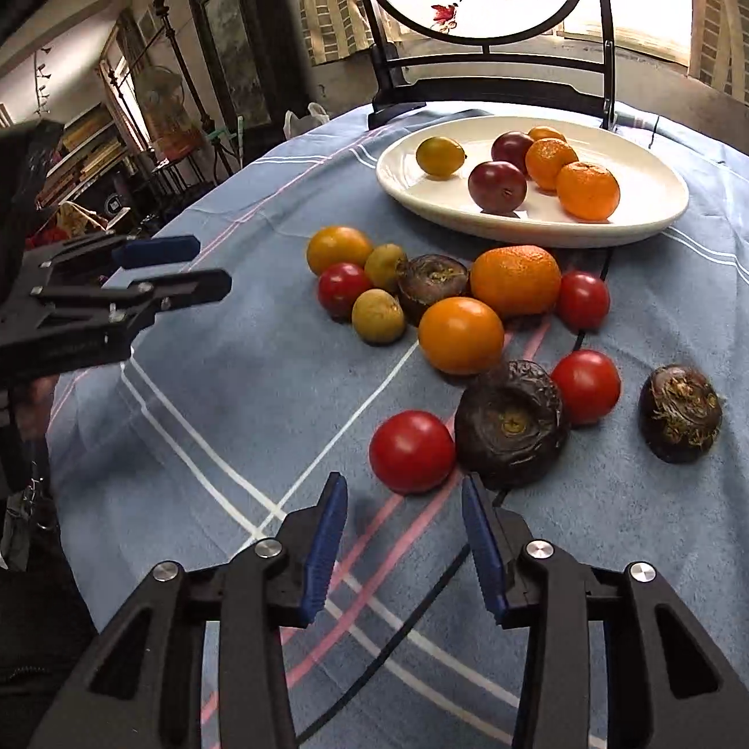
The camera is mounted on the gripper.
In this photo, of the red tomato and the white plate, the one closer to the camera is the red tomato.
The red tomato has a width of 3.1 centimetres.
